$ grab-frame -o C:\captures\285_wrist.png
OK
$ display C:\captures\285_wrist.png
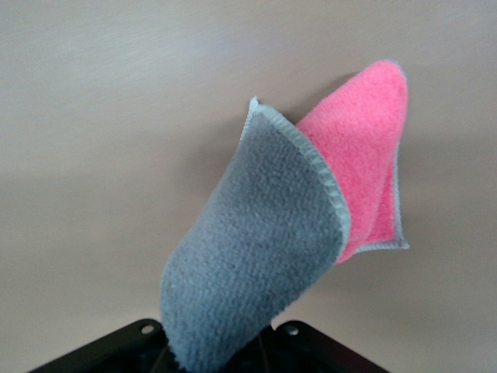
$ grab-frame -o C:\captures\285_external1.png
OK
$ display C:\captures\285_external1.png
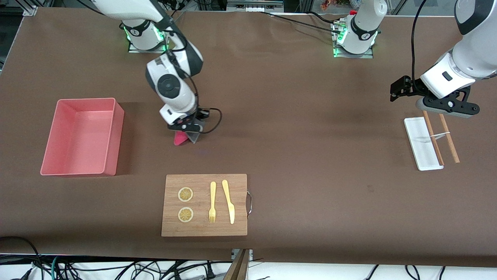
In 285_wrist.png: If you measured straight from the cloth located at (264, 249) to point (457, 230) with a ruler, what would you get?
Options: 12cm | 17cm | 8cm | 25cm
17cm

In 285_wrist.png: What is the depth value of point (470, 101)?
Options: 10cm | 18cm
18cm

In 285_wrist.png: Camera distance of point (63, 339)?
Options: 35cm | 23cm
23cm

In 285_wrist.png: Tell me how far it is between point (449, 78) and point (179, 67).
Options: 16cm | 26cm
16cm

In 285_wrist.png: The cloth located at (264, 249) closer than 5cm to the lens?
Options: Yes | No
No

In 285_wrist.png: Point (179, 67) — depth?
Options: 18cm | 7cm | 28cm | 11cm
18cm

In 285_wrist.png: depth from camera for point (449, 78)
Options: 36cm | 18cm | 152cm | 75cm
18cm

